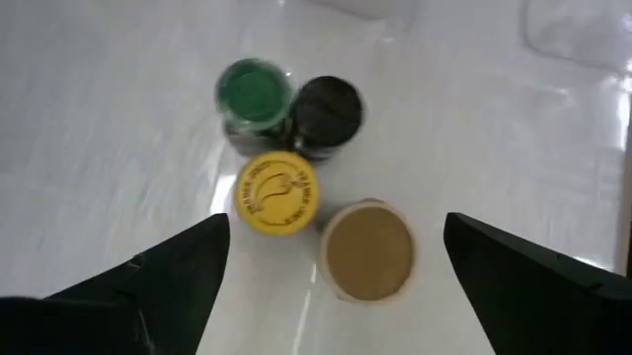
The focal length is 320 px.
Would you say the green-lidded jar at [253, 89] or the yellow-lidded jar at [277, 193] is closer to the gripper's fingertips?
a. the yellow-lidded jar
b. the green-lidded jar
a
Work out the camera-relative left/right, up/down and forward/back move that takes the tan-lidded jar at [367, 242] to the spot where the yellow-lidded jar at [277, 193] is.
a. right 5cm, up 3cm and back 0cm
b. left 5cm, down 3cm and back 0cm
c. right 5cm, down 3cm and back 0cm
d. left 5cm, up 3cm and back 0cm
d
